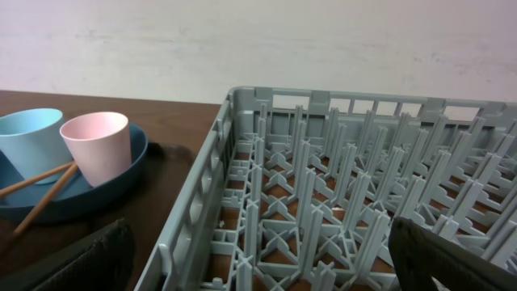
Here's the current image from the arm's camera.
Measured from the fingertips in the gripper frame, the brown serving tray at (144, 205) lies 142 millimetres left, 135 millimetres down and 194 millimetres forward.
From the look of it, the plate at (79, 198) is 278 millimetres from the camera.
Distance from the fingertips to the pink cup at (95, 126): 327 millimetres.
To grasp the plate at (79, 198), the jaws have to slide left.
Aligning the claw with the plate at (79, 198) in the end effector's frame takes 190 millimetres left and 97 millimetres down.
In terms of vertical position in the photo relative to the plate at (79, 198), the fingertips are further down.
